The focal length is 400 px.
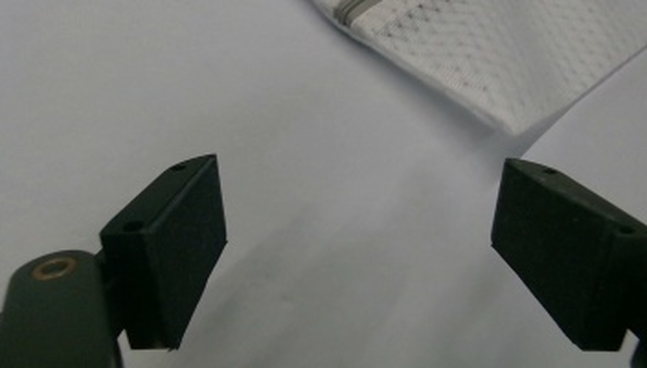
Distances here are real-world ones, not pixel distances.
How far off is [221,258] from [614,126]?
0.16m

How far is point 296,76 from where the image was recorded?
166mm

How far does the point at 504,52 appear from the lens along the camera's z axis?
0.17 m

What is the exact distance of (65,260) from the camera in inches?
2.74

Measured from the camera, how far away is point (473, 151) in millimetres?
150

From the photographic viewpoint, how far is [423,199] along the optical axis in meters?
0.14

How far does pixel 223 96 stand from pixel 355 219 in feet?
0.24

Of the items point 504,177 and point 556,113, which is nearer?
point 504,177

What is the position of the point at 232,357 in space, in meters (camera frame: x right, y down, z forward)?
(-0.026, 0.051, 0.115)

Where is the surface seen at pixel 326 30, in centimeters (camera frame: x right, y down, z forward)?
(0.1, -6.9, 18.0)

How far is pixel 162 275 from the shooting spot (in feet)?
0.24

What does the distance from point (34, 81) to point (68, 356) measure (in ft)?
0.49

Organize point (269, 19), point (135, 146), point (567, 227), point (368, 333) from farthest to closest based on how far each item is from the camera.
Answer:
point (269, 19)
point (135, 146)
point (368, 333)
point (567, 227)

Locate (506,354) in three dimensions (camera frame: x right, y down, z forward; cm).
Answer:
(5.5, 5.1, 11.7)

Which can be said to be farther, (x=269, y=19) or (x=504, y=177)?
(x=269, y=19)

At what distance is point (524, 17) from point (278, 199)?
0.484 ft

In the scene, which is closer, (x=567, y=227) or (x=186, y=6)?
(x=567, y=227)

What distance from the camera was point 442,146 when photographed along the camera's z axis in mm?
151

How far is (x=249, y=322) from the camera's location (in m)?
0.12

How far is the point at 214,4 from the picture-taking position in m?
0.19

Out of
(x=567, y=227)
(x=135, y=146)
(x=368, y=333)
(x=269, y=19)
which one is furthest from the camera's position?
(x=269, y=19)

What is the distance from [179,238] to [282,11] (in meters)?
0.14
